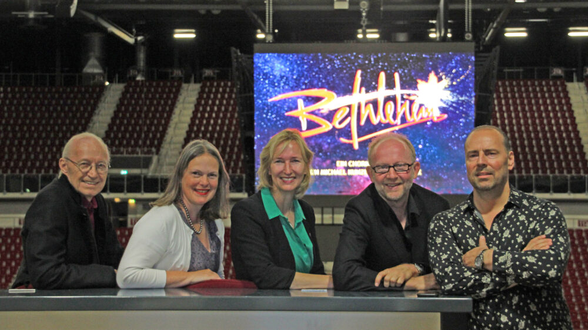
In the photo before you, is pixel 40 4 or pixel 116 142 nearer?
pixel 40 4

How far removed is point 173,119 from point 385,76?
34.2 feet

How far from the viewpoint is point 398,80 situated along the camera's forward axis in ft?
24.6

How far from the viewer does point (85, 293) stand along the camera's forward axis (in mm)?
2135

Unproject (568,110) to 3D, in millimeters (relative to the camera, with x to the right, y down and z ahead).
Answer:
(7037, -1392, 16500)

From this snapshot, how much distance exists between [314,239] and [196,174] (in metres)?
0.63

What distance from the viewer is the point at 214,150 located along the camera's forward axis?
2.69 m

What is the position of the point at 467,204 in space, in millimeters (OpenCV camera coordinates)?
(632, 143, 2354)

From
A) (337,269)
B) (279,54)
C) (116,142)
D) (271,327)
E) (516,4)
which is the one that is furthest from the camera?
(116,142)

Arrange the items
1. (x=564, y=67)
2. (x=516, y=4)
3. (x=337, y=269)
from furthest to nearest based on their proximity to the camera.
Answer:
(x=564, y=67) → (x=516, y=4) → (x=337, y=269)

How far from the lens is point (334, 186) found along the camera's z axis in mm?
7500

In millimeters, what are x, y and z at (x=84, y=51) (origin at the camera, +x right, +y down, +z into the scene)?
(-6000, -3266, 18500)

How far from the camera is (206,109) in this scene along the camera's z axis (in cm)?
1717

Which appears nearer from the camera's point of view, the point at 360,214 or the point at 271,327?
the point at 271,327

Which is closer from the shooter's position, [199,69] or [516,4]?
[516,4]

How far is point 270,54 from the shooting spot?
7316 millimetres

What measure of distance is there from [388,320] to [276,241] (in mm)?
796

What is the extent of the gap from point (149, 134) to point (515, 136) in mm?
8913

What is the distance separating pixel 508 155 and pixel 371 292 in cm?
70

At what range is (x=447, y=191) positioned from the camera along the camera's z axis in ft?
24.2

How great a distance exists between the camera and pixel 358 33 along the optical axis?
18031 millimetres

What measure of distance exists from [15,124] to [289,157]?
15.6 m

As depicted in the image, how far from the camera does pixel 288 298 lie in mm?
2006
